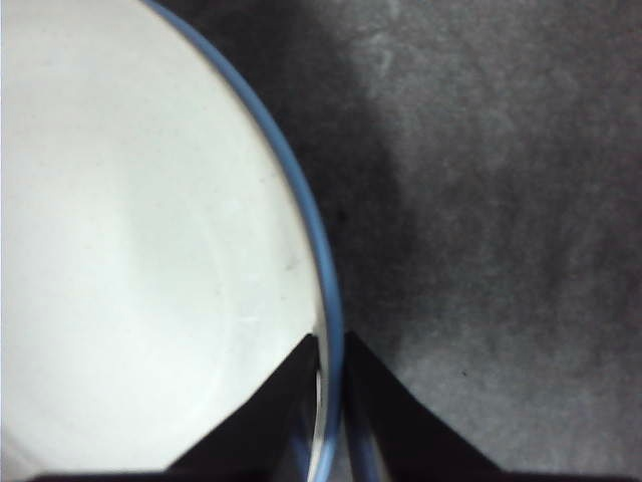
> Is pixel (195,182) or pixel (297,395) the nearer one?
pixel (297,395)
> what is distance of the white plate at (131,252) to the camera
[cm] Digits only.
16.3
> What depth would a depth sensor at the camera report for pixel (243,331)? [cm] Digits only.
15.1
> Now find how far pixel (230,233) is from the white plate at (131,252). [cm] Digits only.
4.3
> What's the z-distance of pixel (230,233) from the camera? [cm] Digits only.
14.5
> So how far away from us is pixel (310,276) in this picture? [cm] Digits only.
12.2
